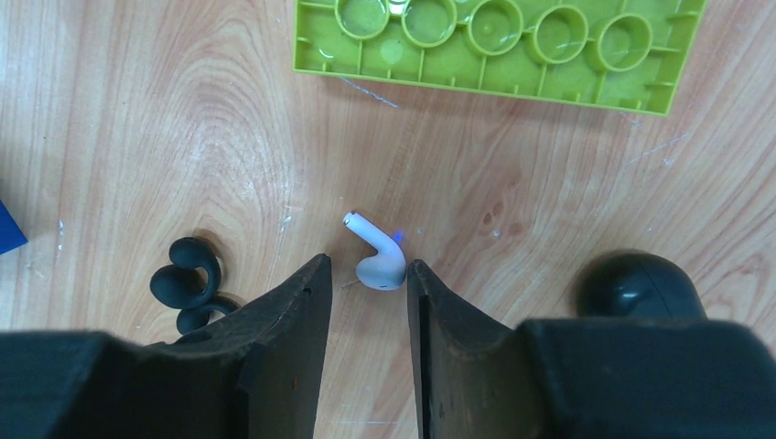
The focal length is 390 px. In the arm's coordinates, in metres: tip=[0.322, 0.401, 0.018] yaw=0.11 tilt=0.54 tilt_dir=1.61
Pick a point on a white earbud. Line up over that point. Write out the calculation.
White earbud: at (381, 270)
Where the gripper would land: (368, 264)
Error right in the image ≈ 0.005 m
Error up in the image ≈ -0.002 m
Image right, in the arm's axes = (cos(yaw), sin(yaw)) = (cos(0.11), sin(0.11)) = (0.994, 0.110)
Image up, in the arm's axes = (-sin(yaw), cos(yaw)) = (-0.110, 0.994)
Move = error right · image right + error up · image up = 0.005 · (0.994, 0.110) + (-0.002) · (-0.110, 0.994) = (0.005, -0.001) m
Goal = tip + move = (0.322, 0.401) + (0.005, -0.001) = (0.327, 0.400) m
Distance to move = √(0.005² + (-0.001)²) = 0.005 m
Lined up before the move (within 0.02 m)? 0.005 < 0.02, so yes
